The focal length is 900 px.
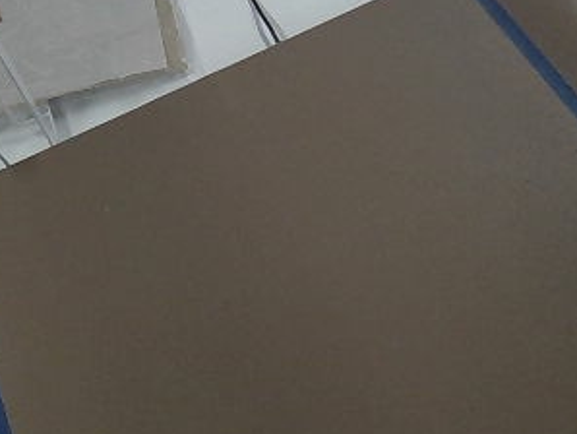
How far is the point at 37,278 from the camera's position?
563 millimetres

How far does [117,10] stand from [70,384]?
0.390 m

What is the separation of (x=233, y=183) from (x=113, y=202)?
3.15 inches

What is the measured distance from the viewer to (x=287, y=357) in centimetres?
52.0

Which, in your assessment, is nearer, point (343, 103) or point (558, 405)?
point (558, 405)

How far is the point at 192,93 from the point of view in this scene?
621mm

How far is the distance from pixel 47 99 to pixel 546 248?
16.94 inches

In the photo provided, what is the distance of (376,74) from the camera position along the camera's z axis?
0.611 metres

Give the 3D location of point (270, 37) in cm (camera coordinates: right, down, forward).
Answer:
(-1.6, -15.3, 76.9)

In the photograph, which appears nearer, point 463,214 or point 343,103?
point 463,214

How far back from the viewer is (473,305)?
1.719ft

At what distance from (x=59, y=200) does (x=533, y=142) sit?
0.306 meters

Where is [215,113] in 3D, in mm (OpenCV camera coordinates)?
(-49, -71, 610)

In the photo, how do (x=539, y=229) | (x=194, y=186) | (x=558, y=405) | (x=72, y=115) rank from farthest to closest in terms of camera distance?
1. (x=72, y=115)
2. (x=194, y=186)
3. (x=539, y=229)
4. (x=558, y=405)

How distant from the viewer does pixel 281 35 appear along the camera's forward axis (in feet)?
2.523

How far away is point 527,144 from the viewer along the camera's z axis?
1.876 feet

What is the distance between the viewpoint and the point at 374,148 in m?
0.583

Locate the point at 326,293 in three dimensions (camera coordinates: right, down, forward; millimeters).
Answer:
(22, 45, 537)

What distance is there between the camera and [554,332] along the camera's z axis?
1.676 feet

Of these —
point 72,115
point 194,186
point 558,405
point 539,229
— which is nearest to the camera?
point 558,405

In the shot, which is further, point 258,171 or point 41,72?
point 41,72

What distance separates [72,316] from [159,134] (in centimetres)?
13.9

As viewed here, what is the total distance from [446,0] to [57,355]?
0.355 meters
